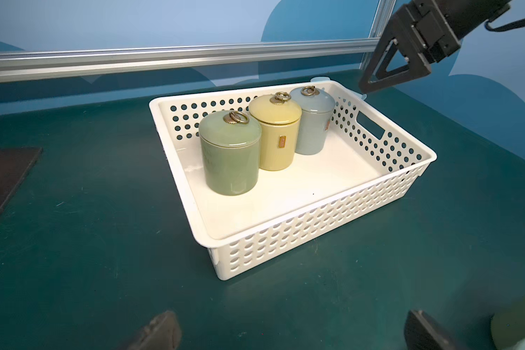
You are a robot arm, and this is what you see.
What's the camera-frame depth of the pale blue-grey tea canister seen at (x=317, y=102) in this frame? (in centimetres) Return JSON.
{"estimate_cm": 36.6}

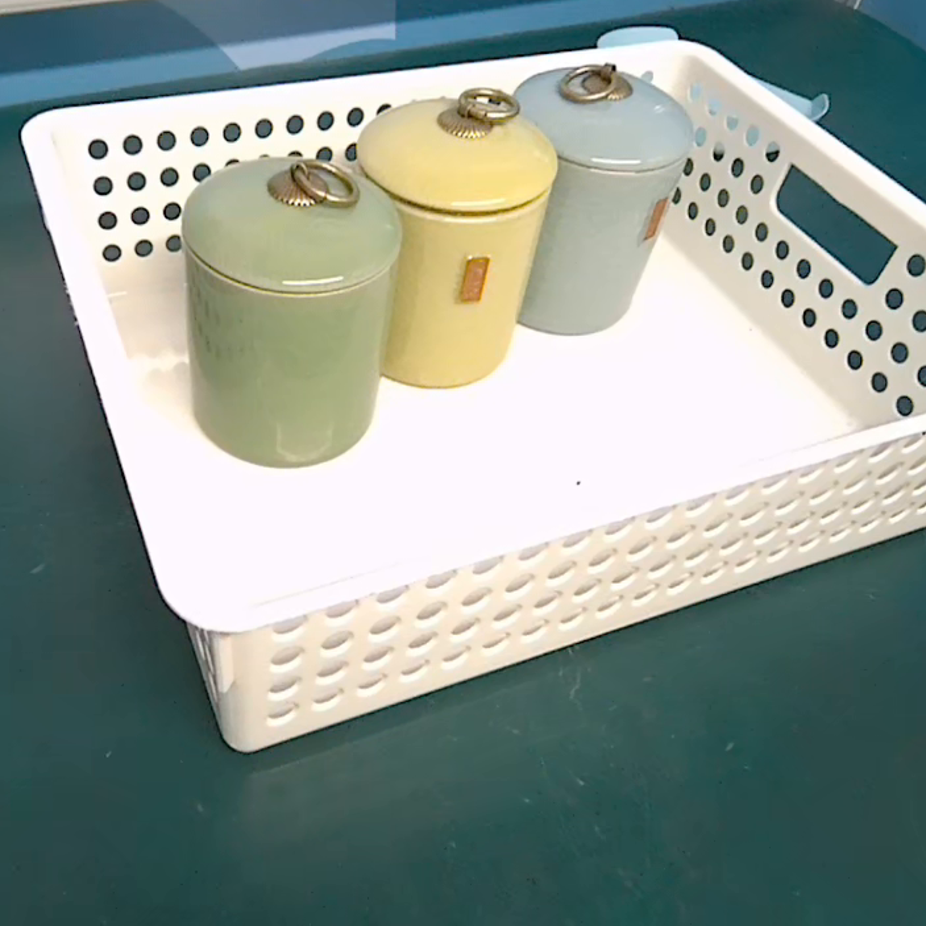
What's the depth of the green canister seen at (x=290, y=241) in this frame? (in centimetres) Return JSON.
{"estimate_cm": 29.7}

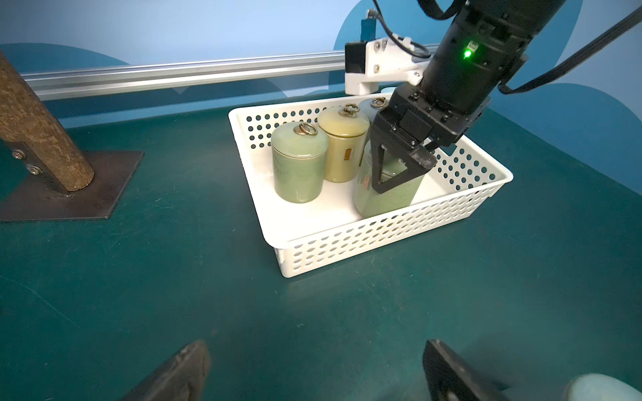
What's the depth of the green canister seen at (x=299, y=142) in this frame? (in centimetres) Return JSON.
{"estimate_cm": 28.8}

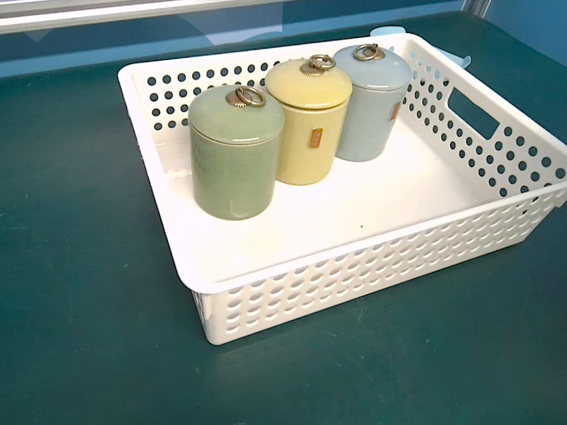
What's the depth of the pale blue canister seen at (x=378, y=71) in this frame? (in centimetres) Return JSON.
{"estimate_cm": 35.7}

